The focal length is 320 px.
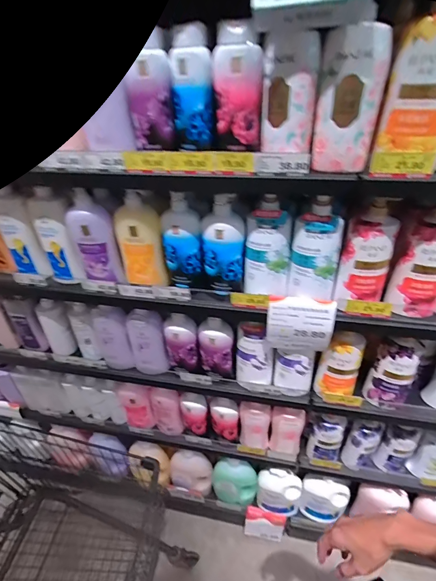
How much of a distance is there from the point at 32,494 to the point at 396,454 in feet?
3.920

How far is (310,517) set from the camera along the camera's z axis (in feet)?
3.995

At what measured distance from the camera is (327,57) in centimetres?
49.4

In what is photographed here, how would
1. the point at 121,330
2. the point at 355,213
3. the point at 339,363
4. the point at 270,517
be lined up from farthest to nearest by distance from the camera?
the point at 270,517, the point at 121,330, the point at 339,363, the point at 355,213

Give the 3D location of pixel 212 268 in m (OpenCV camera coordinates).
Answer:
(-0.012, -0.049, 0.737)

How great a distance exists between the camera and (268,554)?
125.5 cm

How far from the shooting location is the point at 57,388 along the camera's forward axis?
1.190 meters

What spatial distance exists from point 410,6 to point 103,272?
79.1 cm

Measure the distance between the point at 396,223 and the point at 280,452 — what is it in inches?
32.18

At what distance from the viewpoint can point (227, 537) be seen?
1.269 metres

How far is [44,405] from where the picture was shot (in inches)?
48.58

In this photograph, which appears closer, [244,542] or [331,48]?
[331,48]

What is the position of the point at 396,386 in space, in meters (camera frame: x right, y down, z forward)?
(0.451, 0.243, 0.816)

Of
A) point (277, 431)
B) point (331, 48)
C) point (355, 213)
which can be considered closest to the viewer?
point (331, 48)

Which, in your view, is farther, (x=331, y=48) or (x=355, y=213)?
(x=355, y=213)

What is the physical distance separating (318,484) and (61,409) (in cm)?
98.8

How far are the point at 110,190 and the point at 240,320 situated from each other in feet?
1.437

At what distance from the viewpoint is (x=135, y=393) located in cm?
110.2

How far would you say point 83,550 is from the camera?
37.20 inches

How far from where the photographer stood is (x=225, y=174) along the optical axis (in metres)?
0.583

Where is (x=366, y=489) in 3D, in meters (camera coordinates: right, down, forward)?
(0.514, 0.688, 1.117)

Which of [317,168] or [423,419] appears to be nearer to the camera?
[317,168]

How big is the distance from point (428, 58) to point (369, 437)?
3.005 ft
